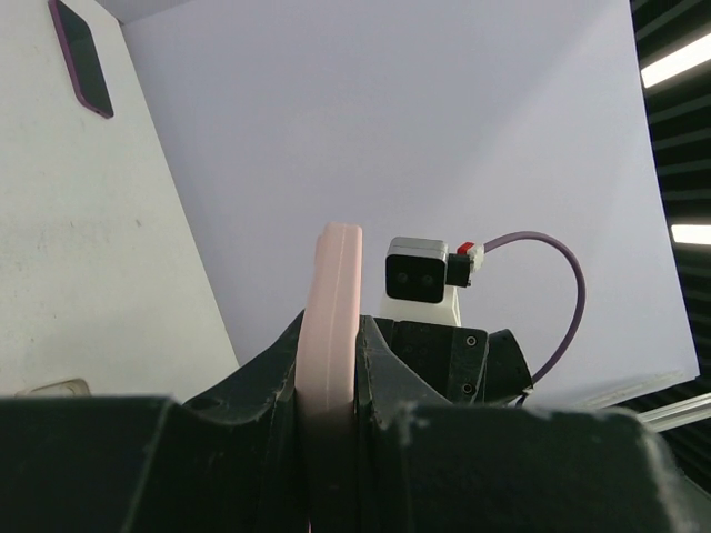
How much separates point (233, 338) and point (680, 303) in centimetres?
95.0

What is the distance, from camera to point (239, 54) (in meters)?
0.812

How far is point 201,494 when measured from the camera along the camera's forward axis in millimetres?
45

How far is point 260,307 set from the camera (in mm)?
861

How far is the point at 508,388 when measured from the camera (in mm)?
347

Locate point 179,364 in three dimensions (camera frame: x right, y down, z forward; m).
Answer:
(-0.241, 0.129, 0.603)

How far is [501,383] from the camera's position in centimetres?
34.7

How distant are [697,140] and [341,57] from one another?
2.279 metres

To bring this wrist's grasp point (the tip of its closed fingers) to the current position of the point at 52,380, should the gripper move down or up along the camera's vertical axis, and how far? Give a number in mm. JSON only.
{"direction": "down", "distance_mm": 78}

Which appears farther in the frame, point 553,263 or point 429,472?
point 553,263

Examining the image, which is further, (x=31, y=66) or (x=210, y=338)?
(x=210, y=338)

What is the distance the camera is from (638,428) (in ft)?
0.110

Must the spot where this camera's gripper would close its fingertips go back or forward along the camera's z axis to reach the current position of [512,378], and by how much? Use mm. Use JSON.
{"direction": "forward", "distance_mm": 197}

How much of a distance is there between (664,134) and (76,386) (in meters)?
2.944

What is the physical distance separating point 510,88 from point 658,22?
7.077 ft

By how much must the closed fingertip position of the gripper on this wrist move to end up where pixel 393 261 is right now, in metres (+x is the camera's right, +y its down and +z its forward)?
(0.033, -0.024, 0.152)

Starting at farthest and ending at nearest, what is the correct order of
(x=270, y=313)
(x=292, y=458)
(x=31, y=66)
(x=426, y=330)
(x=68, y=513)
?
(x=270, y=313) > (x=31, y=66) > (x=426, y=330) > (x=292, y=458) > (x=68, y=513)

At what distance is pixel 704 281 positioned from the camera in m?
2.557

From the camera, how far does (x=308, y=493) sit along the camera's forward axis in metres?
0.089

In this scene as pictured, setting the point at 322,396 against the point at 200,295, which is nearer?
the point at 322,396

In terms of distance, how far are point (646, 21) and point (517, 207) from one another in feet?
7.485

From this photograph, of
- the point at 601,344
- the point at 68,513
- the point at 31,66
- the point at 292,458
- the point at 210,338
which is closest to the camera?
the point at 68,513

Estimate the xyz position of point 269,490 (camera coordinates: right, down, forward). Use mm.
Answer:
(-12, 32, 64)

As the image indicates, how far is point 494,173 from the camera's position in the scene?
2.819 feet

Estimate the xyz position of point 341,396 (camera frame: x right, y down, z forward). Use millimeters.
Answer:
(-2, 24, 85)

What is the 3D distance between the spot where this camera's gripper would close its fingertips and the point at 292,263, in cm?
71.4

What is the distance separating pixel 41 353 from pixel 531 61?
89.8 centimetres
